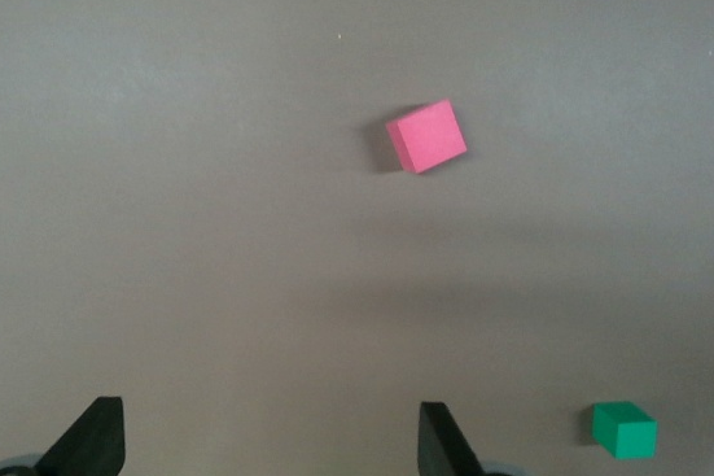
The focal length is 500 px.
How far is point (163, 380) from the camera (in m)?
0.638
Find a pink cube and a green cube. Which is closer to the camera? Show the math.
Pink cube: at (426, 138), depth ≈ 52.9 cm
Green cube: at (623, 428), depth ≈ 62.2 cm
Compare the depths: 52.9 < 62.2
Closer to the camera: pink cube
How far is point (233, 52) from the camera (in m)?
0.564
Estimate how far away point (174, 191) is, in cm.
59.2
